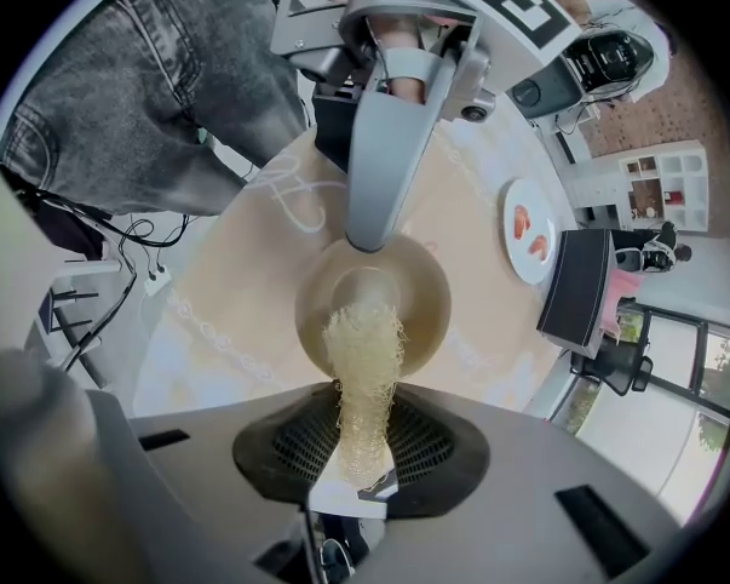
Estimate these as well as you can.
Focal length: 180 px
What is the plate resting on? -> It is resting on a beige table surface with white patterns.
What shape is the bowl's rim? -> The bowl's rim is round.
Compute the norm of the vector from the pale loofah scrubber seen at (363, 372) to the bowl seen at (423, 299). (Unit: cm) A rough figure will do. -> around 10cm
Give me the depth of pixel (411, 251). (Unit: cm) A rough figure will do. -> around 14cm
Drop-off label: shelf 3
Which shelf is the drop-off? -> Shelf 3
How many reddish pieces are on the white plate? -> There are two reddish pieces on the plate.
